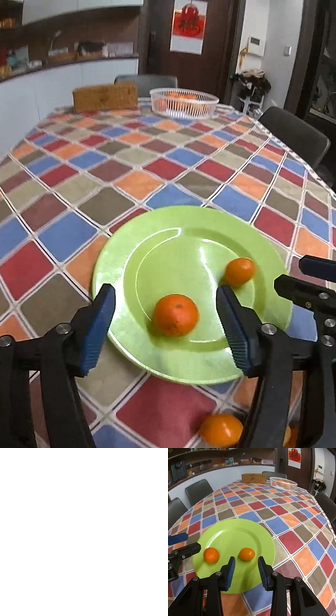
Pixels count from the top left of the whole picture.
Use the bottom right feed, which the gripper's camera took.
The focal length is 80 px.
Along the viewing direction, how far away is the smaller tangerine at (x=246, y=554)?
16.8 cm
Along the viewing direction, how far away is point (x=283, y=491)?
53.5 cm
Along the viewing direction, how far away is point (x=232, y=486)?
63.3 cm
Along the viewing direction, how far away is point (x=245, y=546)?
20.7 cm
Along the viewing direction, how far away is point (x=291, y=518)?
29.8 cm
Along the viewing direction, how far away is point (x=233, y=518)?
29.9 cm
